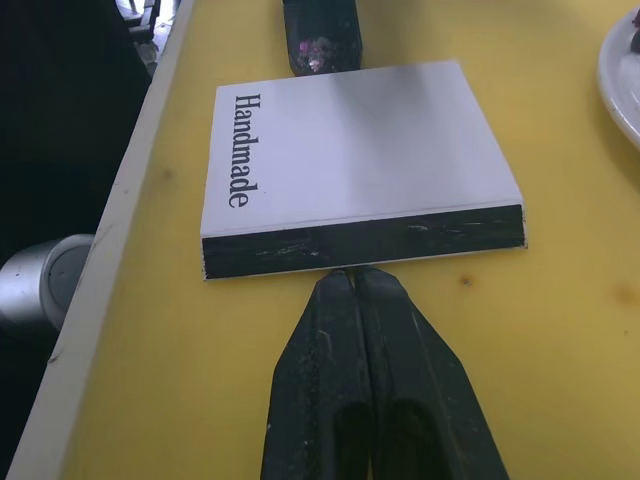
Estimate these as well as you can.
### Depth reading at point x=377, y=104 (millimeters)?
As far as I can tell, point x=377, y=104 is 124 millimetres from the camera.

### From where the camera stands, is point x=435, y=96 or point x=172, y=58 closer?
Point x=435, y=96 and point x=172, y=58 differ in depth, and the closer of them is point x=435, y=96.

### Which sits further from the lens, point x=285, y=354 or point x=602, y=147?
For point x=602, y=147 versus point x=285, y=354, the deeper object is point x=602, y=147.

